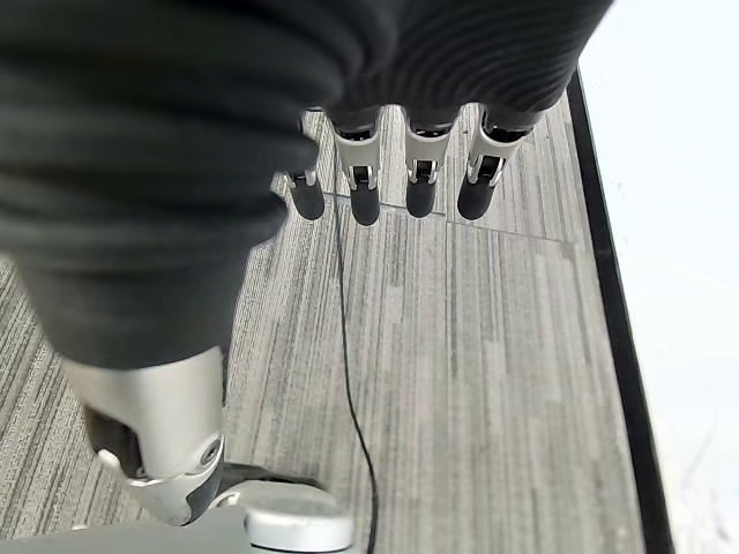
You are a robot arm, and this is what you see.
measured depth of the spot at pixel (696,472) - 19 inches
range to the spot at pixel (635,377) - 24 inches
the spot at pixel (620,374) depth estimate - 25 inches
the spot at pixel (268,268) camera depth - 24 inches
